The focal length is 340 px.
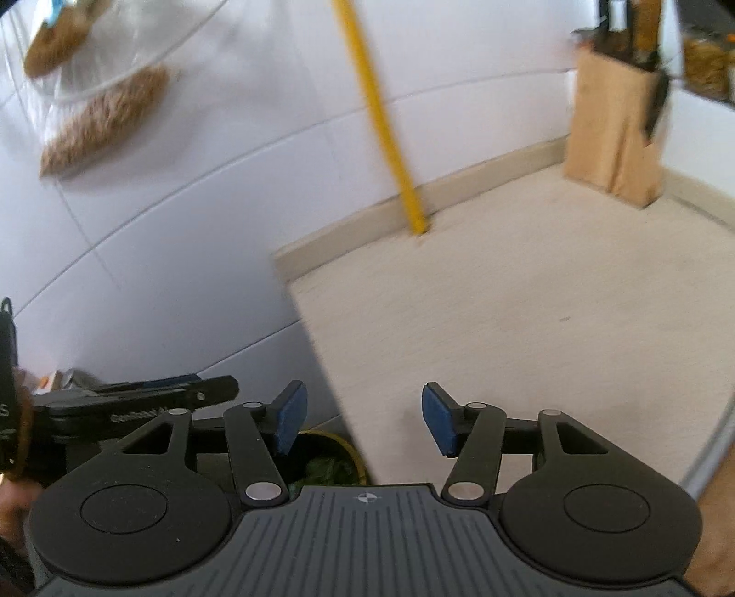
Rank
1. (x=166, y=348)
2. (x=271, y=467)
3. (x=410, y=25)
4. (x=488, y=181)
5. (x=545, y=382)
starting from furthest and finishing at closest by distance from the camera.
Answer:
(x=488, y=181), (x=166, y=348), (x=410, y=25), (x=545, y=382), (x=271, y=467)

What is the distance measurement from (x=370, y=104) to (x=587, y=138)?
313 millimetres

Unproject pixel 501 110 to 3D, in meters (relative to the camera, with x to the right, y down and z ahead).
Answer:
(0.197, -0.307, 0.424)

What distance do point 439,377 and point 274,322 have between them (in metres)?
0.272

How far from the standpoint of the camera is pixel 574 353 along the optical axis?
0.249 metres

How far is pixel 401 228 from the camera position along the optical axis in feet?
1.475

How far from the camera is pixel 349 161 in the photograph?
0.389 metres

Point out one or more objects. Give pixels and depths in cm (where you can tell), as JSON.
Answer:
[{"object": "trash bin", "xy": [342, 442]}, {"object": "beige countertop", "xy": [528, 322], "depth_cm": 28.7}, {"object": "yellow pipe", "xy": [381, 115], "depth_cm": 35.6}, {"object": "wooden knife block", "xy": [616, 133], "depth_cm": 32.4}]

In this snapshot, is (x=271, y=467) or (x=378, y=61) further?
(x=378, y=61)

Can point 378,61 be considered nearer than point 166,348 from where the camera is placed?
Yes

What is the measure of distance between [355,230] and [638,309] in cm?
34.3

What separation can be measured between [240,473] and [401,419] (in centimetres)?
21.3

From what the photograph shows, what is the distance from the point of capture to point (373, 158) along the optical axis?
1.307 ft

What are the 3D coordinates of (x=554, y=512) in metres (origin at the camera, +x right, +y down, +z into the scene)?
(0.032, 0.035, 0.047)

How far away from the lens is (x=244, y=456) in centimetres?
6.7

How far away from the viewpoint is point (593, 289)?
287 millimetres

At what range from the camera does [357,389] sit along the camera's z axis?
0.296 metres

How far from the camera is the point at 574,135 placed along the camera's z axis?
1.280 ft
